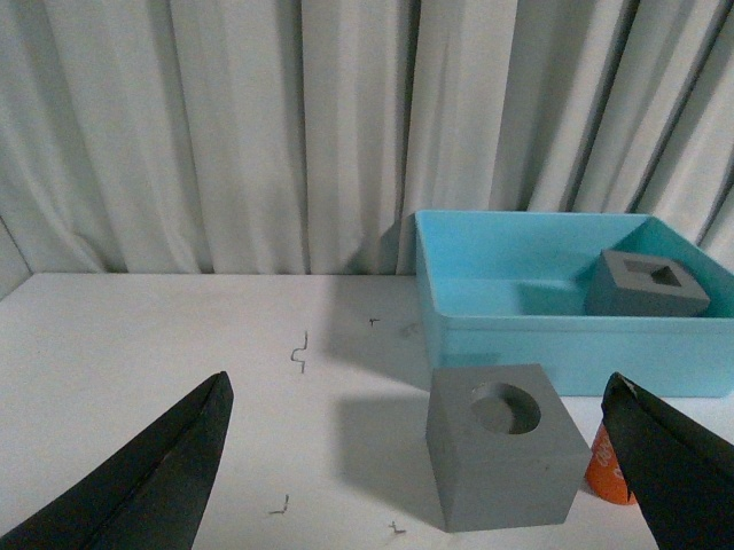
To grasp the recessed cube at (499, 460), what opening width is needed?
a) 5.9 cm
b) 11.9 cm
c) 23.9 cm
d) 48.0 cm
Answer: b) 11.9 cm
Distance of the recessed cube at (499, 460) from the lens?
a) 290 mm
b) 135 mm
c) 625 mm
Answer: a) 290 mm
